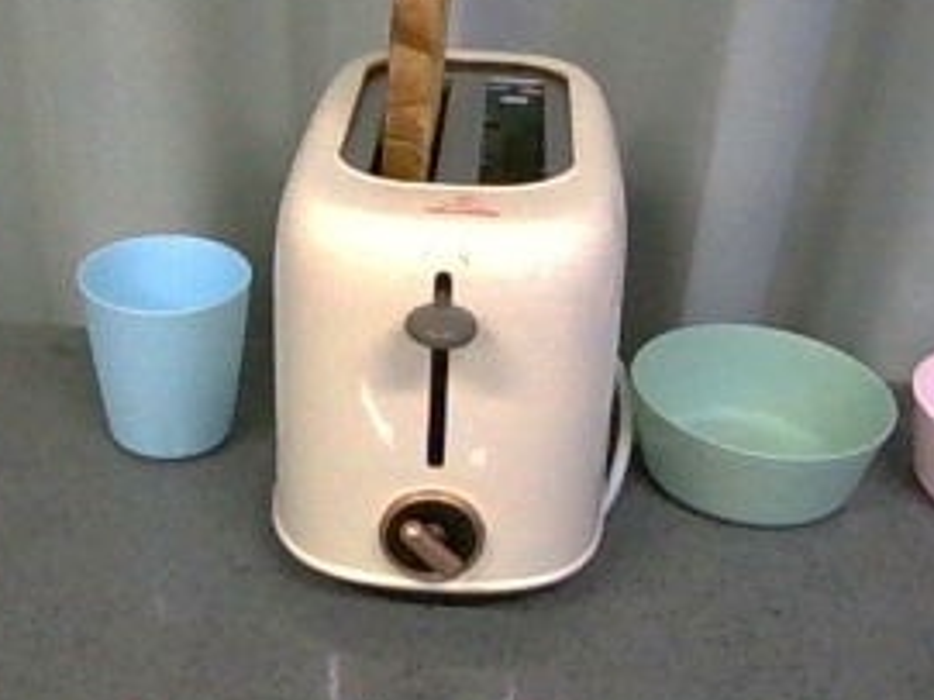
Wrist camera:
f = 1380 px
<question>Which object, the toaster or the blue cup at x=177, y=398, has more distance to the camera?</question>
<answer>blue cup</answer>
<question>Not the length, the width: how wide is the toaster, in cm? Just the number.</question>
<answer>13</answer>
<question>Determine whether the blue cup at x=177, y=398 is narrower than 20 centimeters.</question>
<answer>Yes.</answer>
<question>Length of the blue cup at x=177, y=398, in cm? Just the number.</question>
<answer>11</answer>
